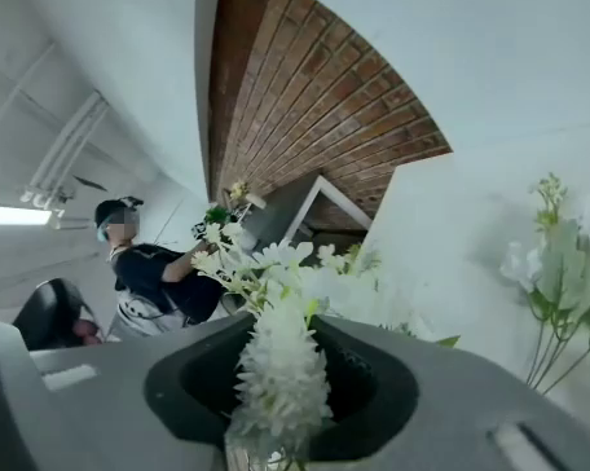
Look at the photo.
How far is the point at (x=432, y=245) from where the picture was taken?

0.9 ft.

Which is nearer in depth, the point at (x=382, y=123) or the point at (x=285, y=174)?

The point at (x=382, y=123).

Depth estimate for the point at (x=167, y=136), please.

4.3 ft.

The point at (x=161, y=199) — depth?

14.2 ft.

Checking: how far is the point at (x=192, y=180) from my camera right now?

8.9 ft.

